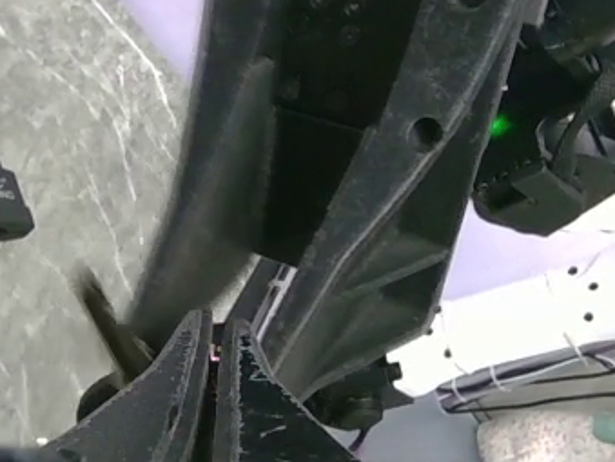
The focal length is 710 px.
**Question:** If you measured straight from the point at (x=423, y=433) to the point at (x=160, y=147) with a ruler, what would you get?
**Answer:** 47.1 cm

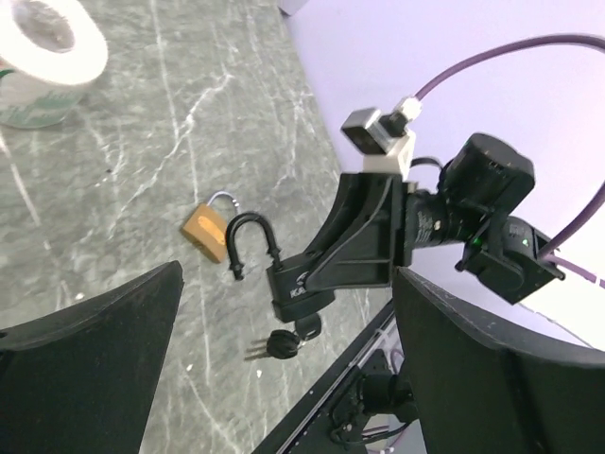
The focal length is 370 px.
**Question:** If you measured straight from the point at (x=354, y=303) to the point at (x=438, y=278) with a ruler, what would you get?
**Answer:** 23.4 cm

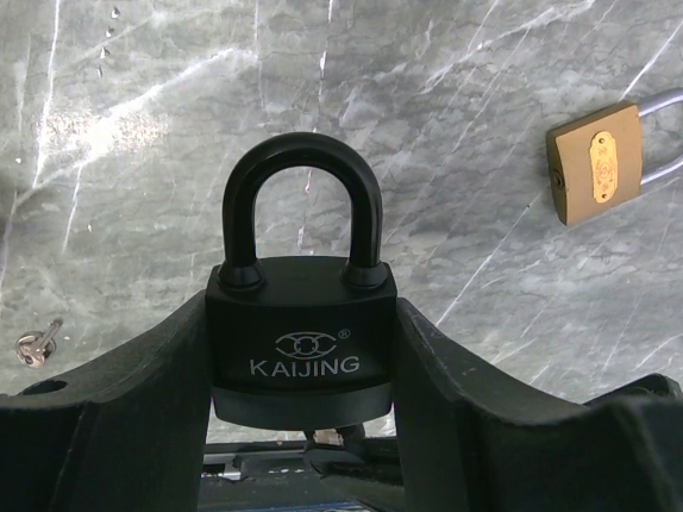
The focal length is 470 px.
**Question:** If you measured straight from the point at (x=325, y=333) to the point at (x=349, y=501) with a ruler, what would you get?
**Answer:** 40.9 cm

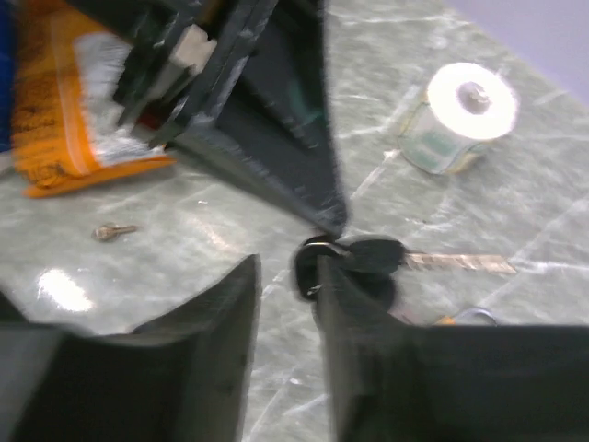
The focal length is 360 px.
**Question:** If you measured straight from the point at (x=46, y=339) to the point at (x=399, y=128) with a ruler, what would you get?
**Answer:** 49.9 cm

